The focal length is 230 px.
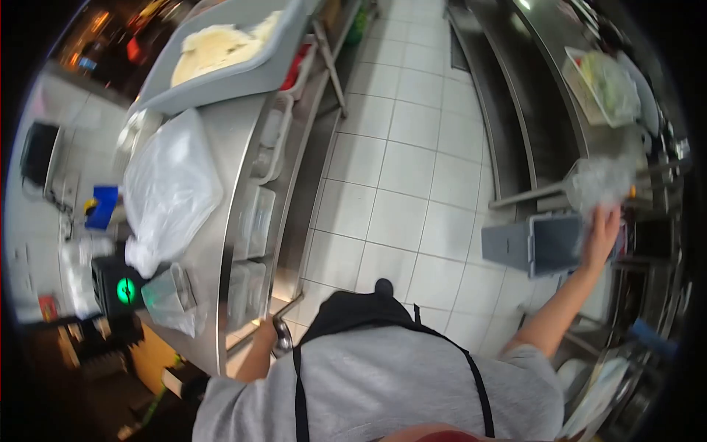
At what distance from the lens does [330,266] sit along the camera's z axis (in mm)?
1287

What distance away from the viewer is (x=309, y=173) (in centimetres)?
115.3

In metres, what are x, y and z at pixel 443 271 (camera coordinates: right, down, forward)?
(0.514, 0.272, 1.206)

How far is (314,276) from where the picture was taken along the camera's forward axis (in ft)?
4.26

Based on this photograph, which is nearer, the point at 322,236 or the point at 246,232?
the point at 246,232

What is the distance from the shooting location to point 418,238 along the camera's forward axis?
1.23 meters

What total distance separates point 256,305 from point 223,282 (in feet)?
1.25

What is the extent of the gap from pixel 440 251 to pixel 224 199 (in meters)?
1.12

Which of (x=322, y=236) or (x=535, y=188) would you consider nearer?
(x=535, y=188)

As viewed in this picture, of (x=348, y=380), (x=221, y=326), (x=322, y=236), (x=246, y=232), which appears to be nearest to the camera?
(x=348, y=380)

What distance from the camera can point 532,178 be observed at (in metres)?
0.71

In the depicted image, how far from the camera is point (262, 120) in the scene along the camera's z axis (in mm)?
464

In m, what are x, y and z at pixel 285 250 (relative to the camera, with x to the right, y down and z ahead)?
(-0.358, 0.136, 1.154)

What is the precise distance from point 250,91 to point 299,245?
2.792 ft

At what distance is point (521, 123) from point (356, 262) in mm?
1131

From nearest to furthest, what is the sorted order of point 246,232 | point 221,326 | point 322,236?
point 221,326 < point 246,232 < point 322,236

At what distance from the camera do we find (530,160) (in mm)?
713

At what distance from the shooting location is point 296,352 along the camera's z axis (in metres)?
0.22

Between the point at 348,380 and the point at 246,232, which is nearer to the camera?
the point at 348,380

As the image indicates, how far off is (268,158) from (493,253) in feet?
4.20

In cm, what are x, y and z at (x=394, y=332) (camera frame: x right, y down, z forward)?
(5.4, 13.9, 26.4)

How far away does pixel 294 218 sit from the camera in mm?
1154

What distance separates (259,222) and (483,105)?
138.7 centimetres
